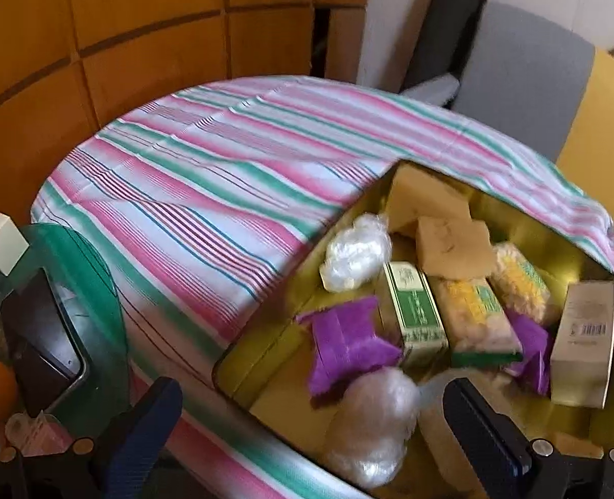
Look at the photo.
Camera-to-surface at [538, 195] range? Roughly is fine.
~358 mm
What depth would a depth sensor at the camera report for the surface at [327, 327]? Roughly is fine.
~175 mm
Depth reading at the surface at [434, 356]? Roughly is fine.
~174 mm
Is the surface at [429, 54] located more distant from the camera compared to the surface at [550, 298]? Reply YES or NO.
YES
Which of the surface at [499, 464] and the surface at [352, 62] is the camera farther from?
the surface at [352, 62]
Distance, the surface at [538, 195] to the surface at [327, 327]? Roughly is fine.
~392 mm
